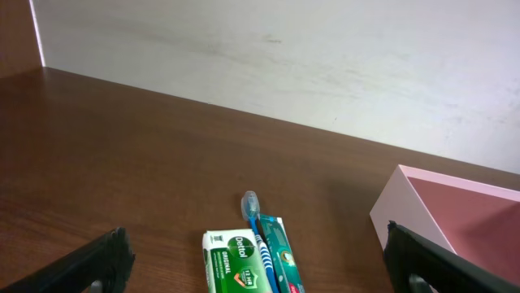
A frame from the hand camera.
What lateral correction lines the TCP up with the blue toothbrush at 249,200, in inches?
0.5 in to the left
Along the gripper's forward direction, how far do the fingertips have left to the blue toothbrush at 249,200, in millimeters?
202 mm
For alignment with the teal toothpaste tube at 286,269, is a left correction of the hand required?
No
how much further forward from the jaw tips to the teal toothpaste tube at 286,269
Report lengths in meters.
0.114 m
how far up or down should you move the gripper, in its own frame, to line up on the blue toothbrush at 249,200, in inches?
5.4 in down
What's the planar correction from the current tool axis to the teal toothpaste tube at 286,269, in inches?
1.1 in to the right, 6.1 in down
